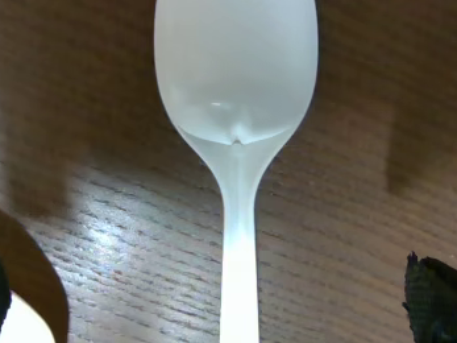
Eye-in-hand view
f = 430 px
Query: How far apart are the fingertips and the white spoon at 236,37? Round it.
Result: Looks like 6 cm.
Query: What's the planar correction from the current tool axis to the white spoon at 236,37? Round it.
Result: You'd move 1 cm right and 5 cm up.
